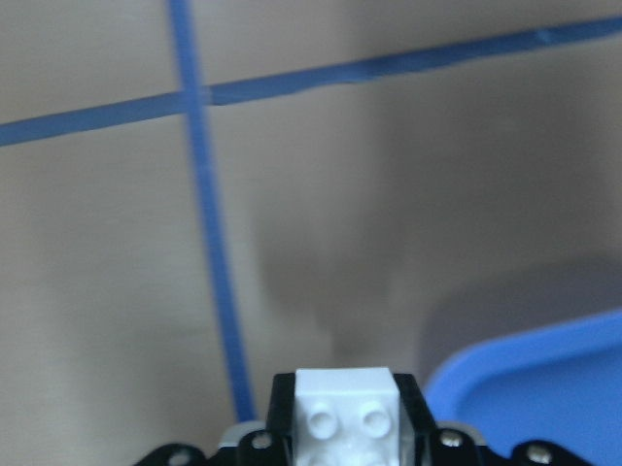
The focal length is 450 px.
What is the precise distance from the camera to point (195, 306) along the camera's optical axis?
225mm

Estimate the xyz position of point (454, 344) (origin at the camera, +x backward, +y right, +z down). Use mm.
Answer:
(-228, 71, 55)

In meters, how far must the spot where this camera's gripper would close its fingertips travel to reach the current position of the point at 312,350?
0.069

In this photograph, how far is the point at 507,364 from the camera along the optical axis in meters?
0.195

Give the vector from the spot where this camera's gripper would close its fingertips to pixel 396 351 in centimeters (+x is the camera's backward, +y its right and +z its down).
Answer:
(-6.8, 2.9, 0.2)

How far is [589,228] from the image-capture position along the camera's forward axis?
0.228 meters

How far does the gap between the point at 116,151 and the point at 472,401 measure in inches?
8.56

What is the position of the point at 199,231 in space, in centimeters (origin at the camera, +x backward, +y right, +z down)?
(-22.2, -5.6, -0.2)

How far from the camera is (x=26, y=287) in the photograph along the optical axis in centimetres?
22.1

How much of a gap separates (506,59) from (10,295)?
271 millimetres

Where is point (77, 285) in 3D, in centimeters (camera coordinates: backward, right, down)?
(-22.2, -11.6, 2.5)

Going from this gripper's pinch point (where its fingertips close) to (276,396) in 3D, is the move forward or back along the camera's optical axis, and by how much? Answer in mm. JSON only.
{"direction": "back", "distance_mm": 21}

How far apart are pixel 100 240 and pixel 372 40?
0.165 metres

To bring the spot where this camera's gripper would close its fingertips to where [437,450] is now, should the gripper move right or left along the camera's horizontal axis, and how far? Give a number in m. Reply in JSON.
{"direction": "right", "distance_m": 0.017}

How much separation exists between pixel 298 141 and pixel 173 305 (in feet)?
0.336

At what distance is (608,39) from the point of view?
223 millimetres

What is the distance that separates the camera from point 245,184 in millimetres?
222

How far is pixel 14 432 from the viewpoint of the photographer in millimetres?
226

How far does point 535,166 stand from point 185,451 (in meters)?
0.204

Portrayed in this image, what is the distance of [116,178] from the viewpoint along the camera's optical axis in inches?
8.64

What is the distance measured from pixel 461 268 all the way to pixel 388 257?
3.7cm

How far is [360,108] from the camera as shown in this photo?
22.1 centimetres
